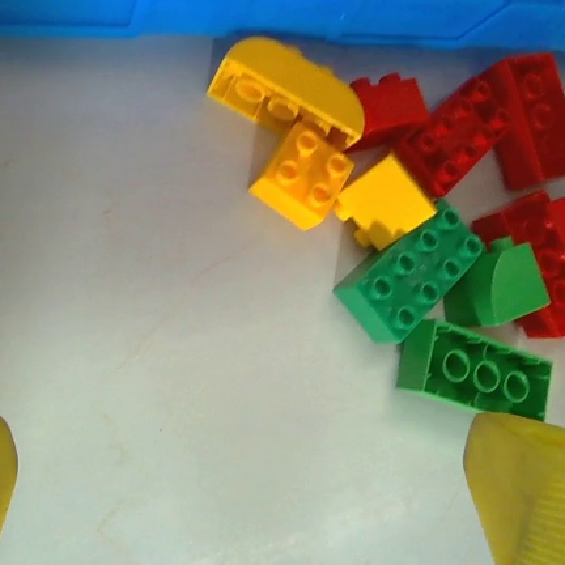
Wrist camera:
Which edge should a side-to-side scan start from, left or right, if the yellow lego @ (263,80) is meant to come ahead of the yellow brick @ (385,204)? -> left
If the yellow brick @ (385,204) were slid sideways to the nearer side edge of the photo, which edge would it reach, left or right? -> right
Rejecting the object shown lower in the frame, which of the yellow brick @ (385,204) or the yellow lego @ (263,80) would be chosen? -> the yellow lego
